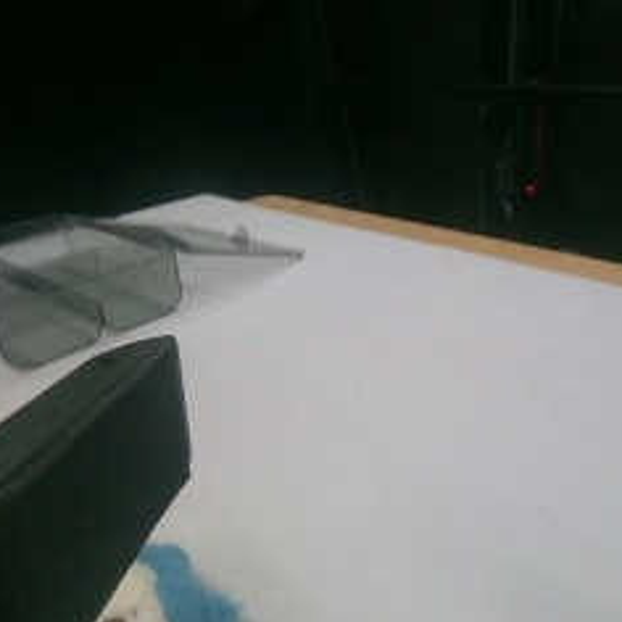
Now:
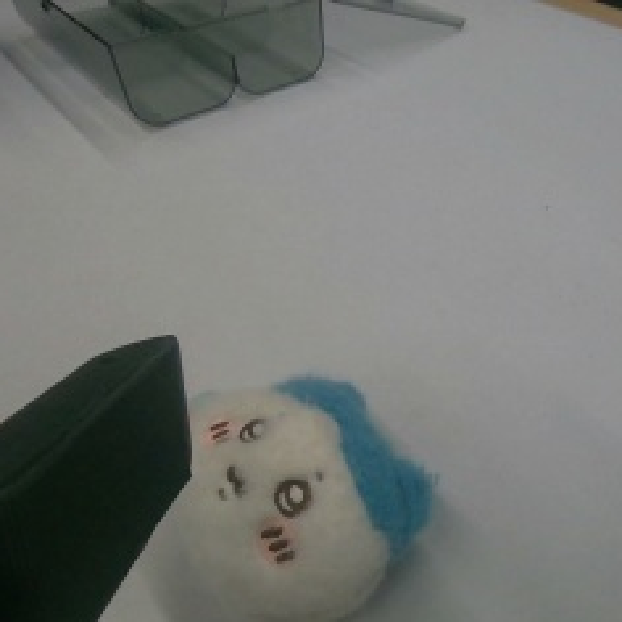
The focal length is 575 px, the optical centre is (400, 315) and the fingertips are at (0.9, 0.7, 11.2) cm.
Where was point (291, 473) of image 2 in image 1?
[111, 613]
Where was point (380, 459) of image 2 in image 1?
[189, 594]
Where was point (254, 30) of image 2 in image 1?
[123, 280]
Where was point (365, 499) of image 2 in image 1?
out of view
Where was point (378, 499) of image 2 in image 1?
out of view
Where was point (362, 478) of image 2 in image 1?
[170, 608]
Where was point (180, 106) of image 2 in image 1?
[52, 349]
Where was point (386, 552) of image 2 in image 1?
out of view
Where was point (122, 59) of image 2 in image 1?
out of view
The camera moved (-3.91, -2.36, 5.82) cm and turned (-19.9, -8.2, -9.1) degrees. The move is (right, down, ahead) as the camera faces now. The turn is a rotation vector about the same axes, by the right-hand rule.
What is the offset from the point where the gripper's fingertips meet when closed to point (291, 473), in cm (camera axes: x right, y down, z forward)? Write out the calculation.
In image 1: (111, 613)
Lens distortion: small
With the camera's turn undone = (111, 613) rotated by (19.9, 8.2, 9.1) degrees = (207, 347)
Shift in y = 347 - 473 = -126 px
Pixels from centre = 347 - 315 = 32 px
Depth = (focal length × move down - pixels from centre × move ahead) / shift = (575 × (-2.36) - 32 × 5.82) / (-126) = (-1357 - 186.24) / (-126) = -1543.24 / (-126) = 12.2 cm
Right of the camera = (x - centre x) × depth / focal length = (291 - 400) × 12.2 / 575 = -2.3 cm
Down from the camera = (y - centre y) × depth / focal length = (473 - 315) × 12.2 / 575 = 3.4 cm
Offset = (right, down, depth) - fingertips = (-2.3, 3.4, 12.2) - (0.9, 0.7, 11.2) = (-3.2, 2.7, 1.0) cm
Is that point where the fingertips would close? no
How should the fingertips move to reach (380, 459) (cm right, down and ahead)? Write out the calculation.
In image 1: (189, 594)
Lens distortion: small
With the camera's turn undone = (189, 594) rotated by (19.9, 8.2, 9.1) degrees = (271, 344)
Shift in y = 344 - 459 = -115 px
Pixels from centre = 344 - 315 = 29 px
Depth = (focal length × move down - pixels from centre × move ahead) / shift = (575 × (-2.36) - 29 × 5.82) / (-115) = (-1357 - 168.78) / (-115) = -1525.78 / (-115) = 13.3 cm
Right of the camera = (x - centre x) × depth / focal length = (380 - 400) × 13.3 / 575 = -0.5 cm
Down from the camera = (y - centre y) × depth / focal length = (459 - 315) × 13.3 / 575 = 3.3 cm
Offset = (right, down, depth) - fingertips = (-0.5, 3.3, 13.3) - (0.9, 0.7, 11.2) = (-1.4, 2.6, 2.1) cm
Is that point where the fingertips would close? no
